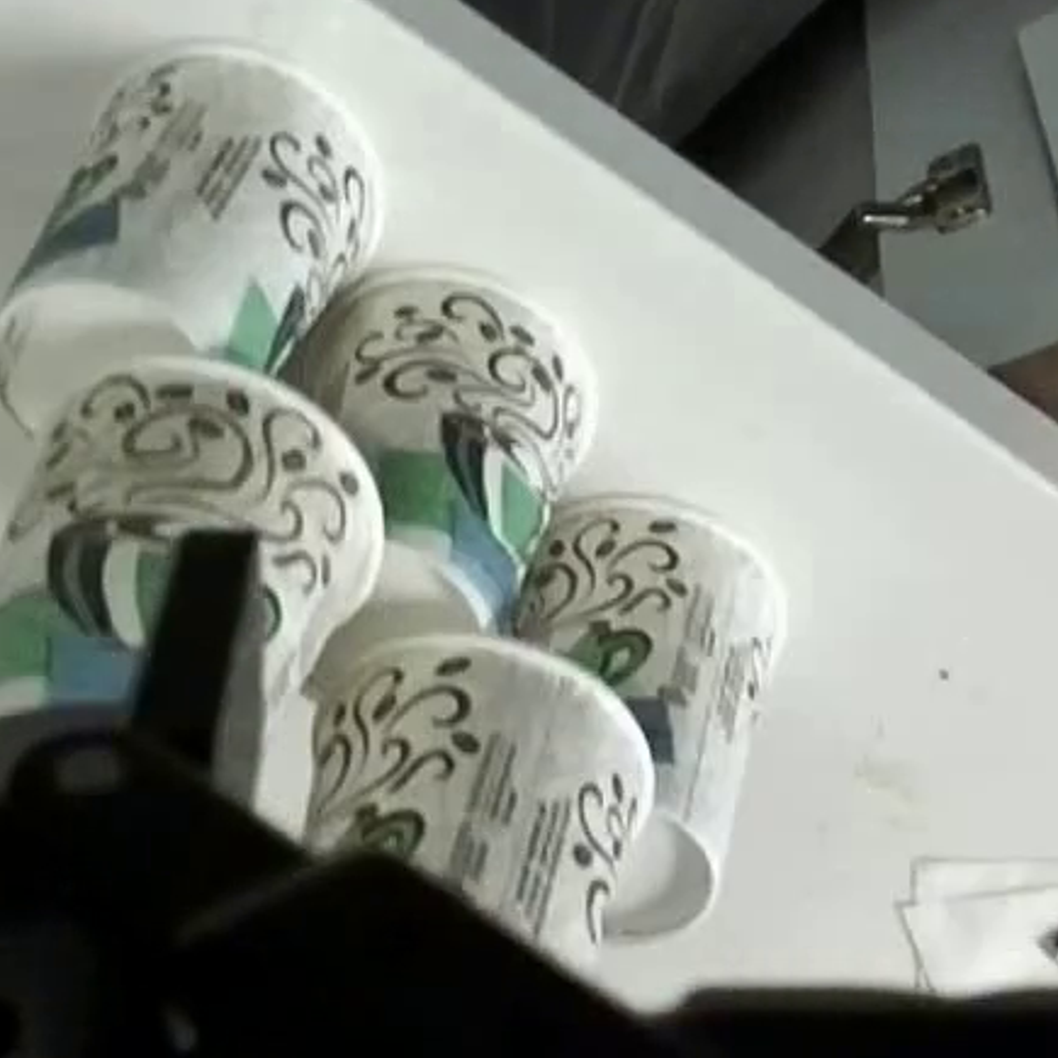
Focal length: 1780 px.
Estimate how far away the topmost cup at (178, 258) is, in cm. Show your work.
Physical size ≈ 6.8 cm
Edges: (58, 198), (306, 324)
Size in the image = sqrt((306 - 58)^2 + (324 - 198)^2) = 278 px
Depth = focal length * physical size / size in the image = 1780 * 6.8 / 278 = 43.5 cm
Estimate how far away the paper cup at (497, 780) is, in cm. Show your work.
Physical size ≈ 8.2 cm
Edges: (324, 700), (629, 841)
Size in the image = sqrt((629 - 324)^2 + (841 - 700)^2) = 336 px
Depth = focal length * physical size / size in the image = 1780 * 8.2 / 336 = 43.4 cm
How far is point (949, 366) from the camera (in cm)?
52.6
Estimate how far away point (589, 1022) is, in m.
0.088
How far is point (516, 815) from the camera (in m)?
0.400
